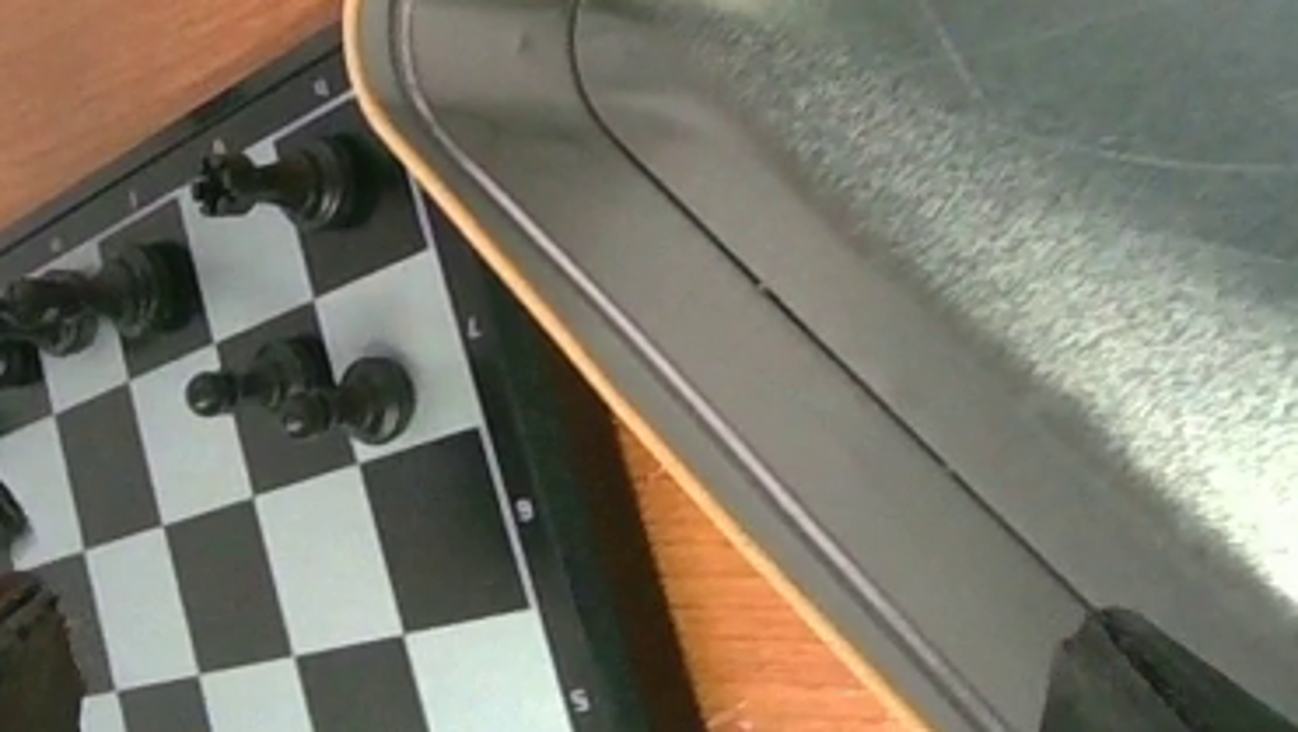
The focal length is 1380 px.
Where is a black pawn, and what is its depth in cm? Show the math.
Position in the image: (372, 401)
Endpoints: (288, 401), (414, 401)
Span in the image = 414 − 288 = 126 px
True span ≈ 2.3 cm
Depth = focal length × true span / span in the image = 1380 × 2.3 / 126 = 25.2 cm
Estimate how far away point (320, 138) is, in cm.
25.0
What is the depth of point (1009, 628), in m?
0.17
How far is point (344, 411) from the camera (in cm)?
23.9
